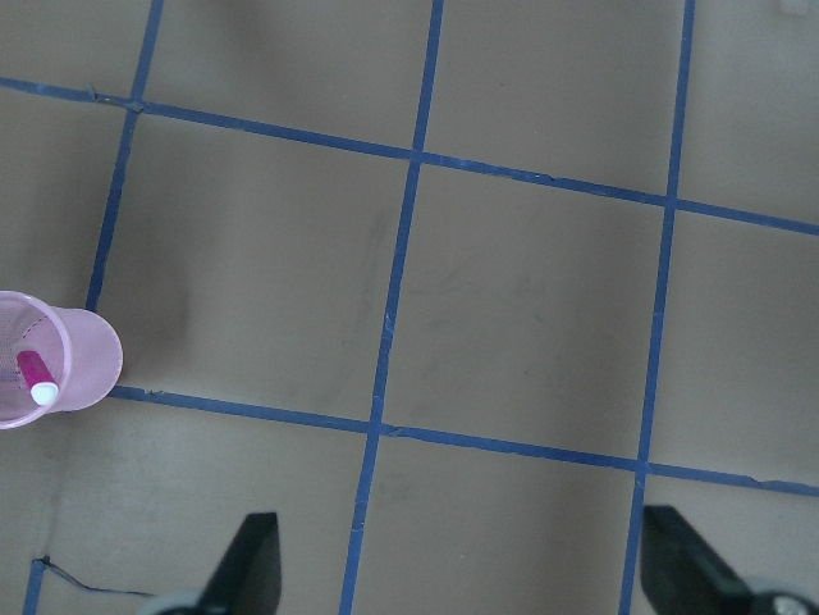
Give me the side offset to the pink pen, measured from the fingertips. Use cm. Leave out the unit. Use signs: + is right. -26.6
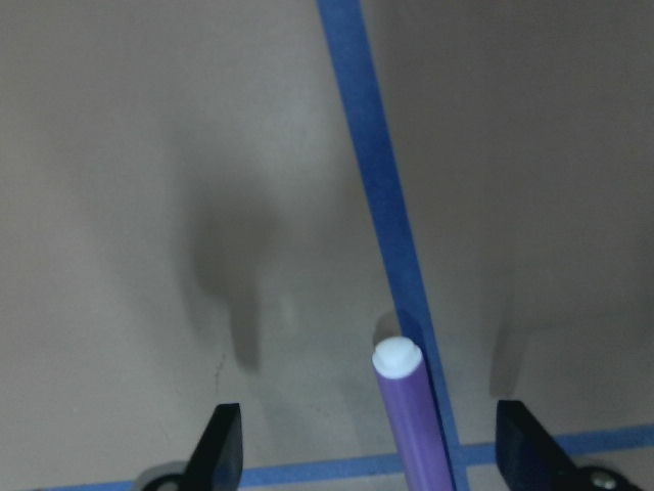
Give me the side offset to the purple pen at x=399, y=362, measured from the fingertips. Use cm. Leave out the unit. Positive means right. +0.8
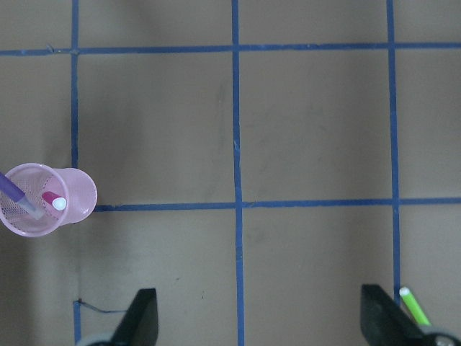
Give me the side offset to the pink pen, measured from the fingertips. Use cm. Leave out the unit. Count right as positive. -21.5
